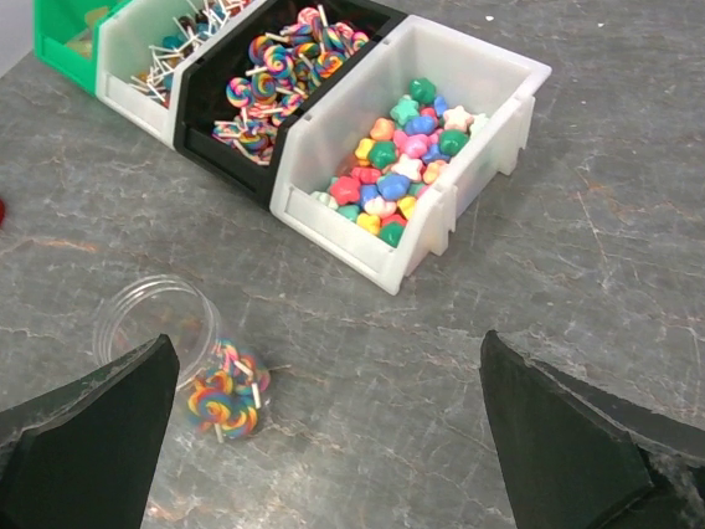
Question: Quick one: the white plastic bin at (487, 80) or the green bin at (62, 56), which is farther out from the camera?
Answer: The green bin is deeper.

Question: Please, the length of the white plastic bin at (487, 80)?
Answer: close to 18.6 centimetres

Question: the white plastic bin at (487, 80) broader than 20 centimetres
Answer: Nope

